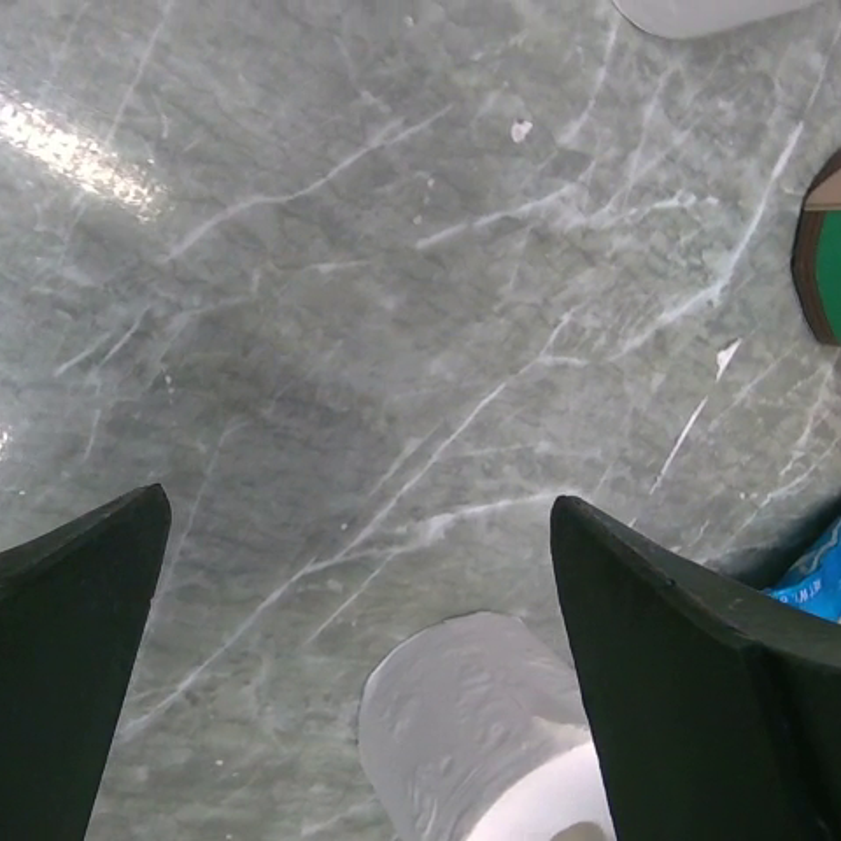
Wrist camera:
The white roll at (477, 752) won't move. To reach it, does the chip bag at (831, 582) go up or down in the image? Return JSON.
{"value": "down"}
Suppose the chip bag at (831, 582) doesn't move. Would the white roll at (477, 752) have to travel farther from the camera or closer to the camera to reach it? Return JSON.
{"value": "farther"}
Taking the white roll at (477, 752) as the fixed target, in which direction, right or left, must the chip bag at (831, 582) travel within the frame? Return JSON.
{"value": "left"}
